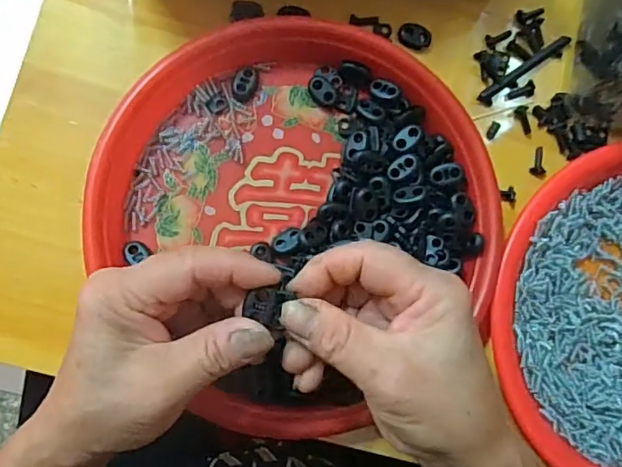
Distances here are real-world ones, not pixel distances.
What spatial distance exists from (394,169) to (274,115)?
0.270 ft

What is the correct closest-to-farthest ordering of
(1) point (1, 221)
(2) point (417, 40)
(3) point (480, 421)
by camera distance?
(3) point (480, 421) → (1) point (1, 221) → (2) point (417, 40)

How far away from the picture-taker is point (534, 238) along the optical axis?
0.351 metres

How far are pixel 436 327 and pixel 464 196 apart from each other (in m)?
0.132

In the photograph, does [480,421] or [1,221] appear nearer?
[480,421]

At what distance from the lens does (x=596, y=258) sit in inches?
14.66

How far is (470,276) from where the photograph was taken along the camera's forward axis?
344mm

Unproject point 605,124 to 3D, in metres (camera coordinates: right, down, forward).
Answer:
(0.200, -0.074, 0.383)

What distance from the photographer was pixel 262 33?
33.8 centimetres

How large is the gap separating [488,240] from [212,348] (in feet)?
0.613

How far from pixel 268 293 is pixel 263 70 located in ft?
0.552

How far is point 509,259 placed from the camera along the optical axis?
34.4 centimetres

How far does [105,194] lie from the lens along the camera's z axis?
31.1 cm

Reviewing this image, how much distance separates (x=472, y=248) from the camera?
1.110 ft

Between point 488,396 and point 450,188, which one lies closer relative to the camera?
point 488,396

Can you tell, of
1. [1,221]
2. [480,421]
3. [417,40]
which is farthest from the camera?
[417,40]

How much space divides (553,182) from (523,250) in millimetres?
48

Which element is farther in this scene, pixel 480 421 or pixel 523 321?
pixel 523 321

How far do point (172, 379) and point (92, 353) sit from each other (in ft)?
0.113

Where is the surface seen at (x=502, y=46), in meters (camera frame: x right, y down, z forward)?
(0.129, -0.126, 0.378)

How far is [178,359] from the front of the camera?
231 mm

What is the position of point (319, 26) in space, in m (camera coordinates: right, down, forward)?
(0.005, -0.126, 0.341)

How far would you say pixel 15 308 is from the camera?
12.53 inches
